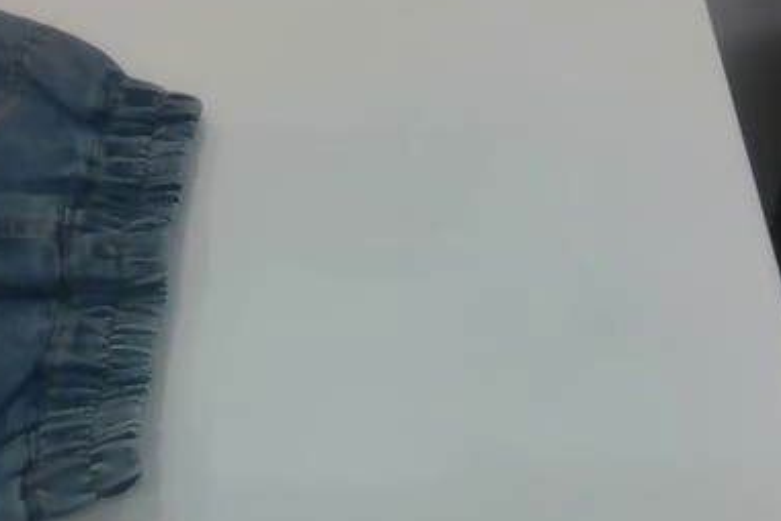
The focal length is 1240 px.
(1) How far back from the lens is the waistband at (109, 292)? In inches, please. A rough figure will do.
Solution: 20 in.
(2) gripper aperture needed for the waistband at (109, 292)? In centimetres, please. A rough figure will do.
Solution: 4 cm.
